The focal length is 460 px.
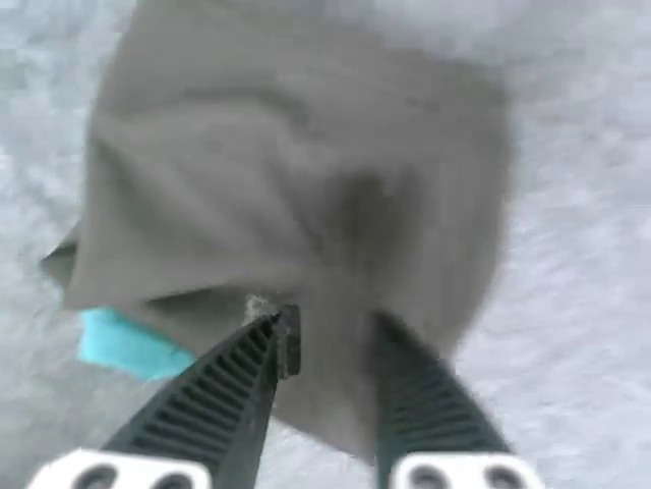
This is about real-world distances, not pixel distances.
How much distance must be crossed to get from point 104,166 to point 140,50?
0.05 meters

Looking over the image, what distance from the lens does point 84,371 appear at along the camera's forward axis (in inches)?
9.21

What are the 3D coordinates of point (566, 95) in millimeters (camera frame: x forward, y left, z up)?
(243, -122, 79)

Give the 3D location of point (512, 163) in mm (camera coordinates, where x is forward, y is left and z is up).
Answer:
(246, -94, 44)

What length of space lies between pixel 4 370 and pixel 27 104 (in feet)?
0.43

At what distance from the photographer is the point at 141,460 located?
73 millimetres

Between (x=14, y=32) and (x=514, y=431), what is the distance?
34.1 centimetres

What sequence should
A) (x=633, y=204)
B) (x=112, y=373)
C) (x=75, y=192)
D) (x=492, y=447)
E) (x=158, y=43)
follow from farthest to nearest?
1. (x=633, y=204)
2. (x=112, y=373)
3. (x=75, y=192)
4. (x=158, y=43)
5. (x=492, y=447)

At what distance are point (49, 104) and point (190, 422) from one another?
0.18 meters

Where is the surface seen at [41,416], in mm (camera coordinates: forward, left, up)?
(236, 152, -88)

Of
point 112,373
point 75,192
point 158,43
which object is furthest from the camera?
point 112,373

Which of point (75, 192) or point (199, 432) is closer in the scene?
point (199, 432)

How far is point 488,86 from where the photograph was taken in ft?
0.77

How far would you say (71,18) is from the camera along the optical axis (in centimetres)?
19.6

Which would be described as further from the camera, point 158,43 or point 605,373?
point 605,373

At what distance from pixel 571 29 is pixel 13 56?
264 millimetres

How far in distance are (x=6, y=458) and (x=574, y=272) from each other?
12.95 inches

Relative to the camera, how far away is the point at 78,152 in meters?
0.21

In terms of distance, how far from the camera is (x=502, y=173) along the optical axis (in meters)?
0.24

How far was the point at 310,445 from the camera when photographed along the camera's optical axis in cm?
26.9

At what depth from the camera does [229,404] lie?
9.4 centimetres

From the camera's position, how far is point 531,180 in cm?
25.0
